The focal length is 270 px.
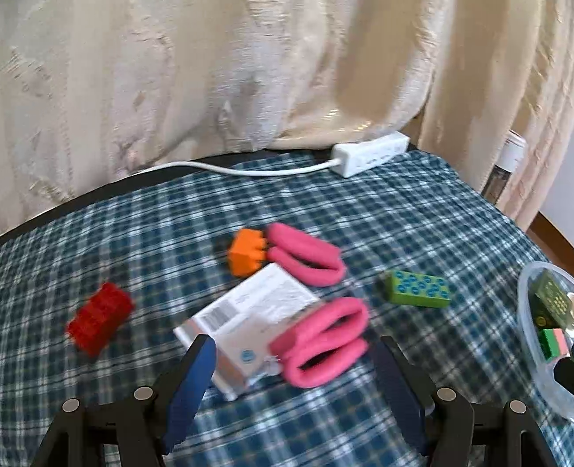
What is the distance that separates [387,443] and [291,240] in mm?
189

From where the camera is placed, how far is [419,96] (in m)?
0.33

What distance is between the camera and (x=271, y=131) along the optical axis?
1.217 feet

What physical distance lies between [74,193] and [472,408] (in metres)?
0.50

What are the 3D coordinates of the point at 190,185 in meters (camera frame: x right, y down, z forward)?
(-0.132, -0.069, 0.356)

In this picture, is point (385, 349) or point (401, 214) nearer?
point (385, 349)

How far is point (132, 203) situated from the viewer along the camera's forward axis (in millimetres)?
324

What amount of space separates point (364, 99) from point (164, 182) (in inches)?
12.67

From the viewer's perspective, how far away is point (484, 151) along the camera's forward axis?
1.541 feet

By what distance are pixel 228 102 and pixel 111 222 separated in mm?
212

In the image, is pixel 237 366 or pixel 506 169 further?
pixel 506 169

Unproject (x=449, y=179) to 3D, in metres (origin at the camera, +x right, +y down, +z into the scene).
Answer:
(0.300, -0.109, 0.432)

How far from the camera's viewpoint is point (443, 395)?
62 mm

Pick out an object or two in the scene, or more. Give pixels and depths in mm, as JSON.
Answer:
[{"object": "white packet", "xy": [248, 320], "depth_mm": 186}, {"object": "white power strip", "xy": [369, 158], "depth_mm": 399}, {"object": "red brick", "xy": [99, 318], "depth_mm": 174}, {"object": "orange block", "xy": [245, 252], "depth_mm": 224}, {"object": "green studded brick", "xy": [417, 288], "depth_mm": 221}]

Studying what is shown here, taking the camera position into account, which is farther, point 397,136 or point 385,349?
point 397,136

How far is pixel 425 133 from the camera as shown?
522mm

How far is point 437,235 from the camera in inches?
11.89

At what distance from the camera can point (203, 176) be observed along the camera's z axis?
0.37 metres
